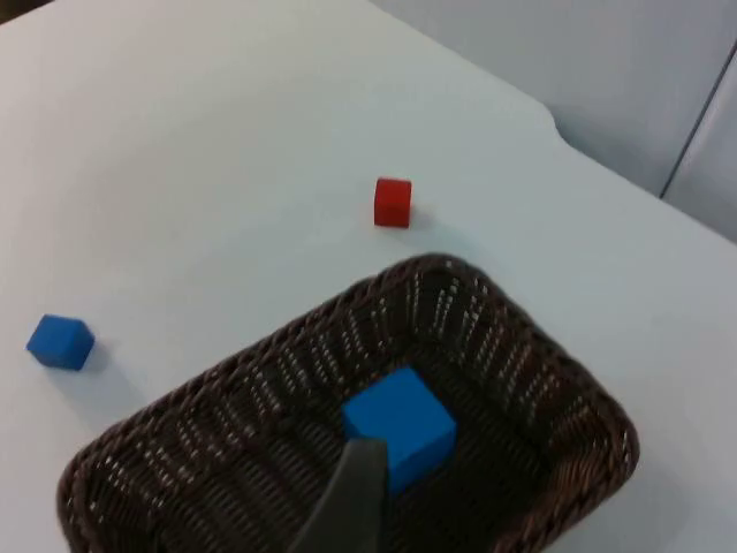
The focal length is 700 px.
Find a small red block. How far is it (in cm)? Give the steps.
Pixel: (393, 196)
Opposite edges: (391, 226), (393, 179)
Span in pixels = sqrt((393 - 391)**2 + (226 - 179)**2) = 47 px
Physical span ~ 3.8 cm
Depth = focal length * physical span / span in pixels = 700 * 3.8 / 47 = 56.6 cm
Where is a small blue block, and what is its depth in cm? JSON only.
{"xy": [397, 411], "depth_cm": 40.9}
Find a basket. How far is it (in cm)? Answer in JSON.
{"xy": [221, 467], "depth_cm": 44.4}
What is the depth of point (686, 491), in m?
0.452
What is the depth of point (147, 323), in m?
0.525
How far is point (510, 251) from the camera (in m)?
0.568
